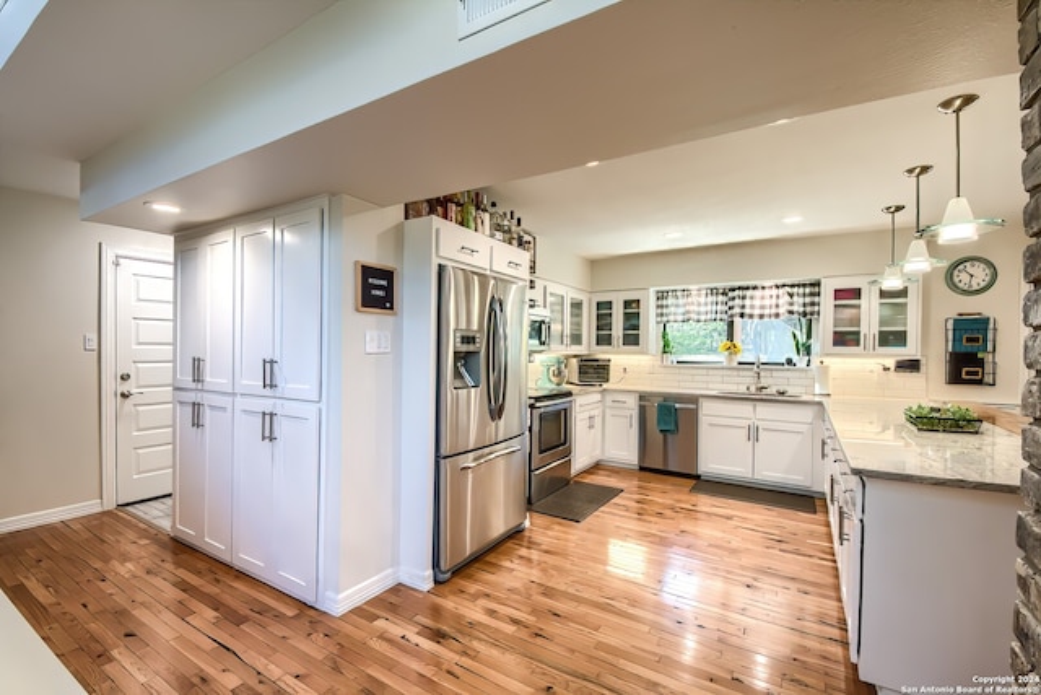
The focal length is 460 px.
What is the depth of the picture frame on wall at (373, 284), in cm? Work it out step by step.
Edges: (375, 263), (375, 313)
Real size: about 26.7 cm
Size in the image = 313 - 263 = 50 px
Depth = focal length * real size / size in the image = 460 * 26.7 / 50 = 245.6 cm
